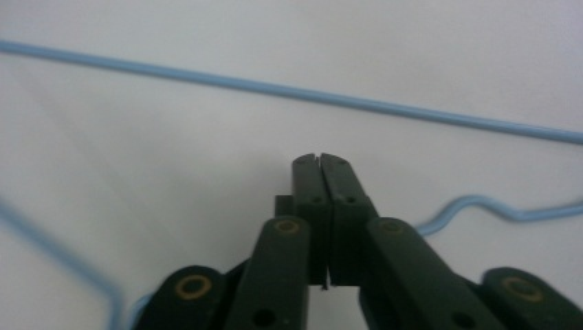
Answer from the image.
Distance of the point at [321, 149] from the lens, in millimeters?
Its depth is about 130 millimeters.
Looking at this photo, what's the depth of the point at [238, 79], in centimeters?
Approximately 13.4 centimeters.
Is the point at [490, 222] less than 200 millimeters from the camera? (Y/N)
Y
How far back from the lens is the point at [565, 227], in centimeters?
Maybe 12.5 centimeters.
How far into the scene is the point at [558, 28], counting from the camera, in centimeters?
Roughly 13.6 centimeters from the viewpoint.
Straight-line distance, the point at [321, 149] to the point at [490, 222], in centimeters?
roughly 7.8 centimeters
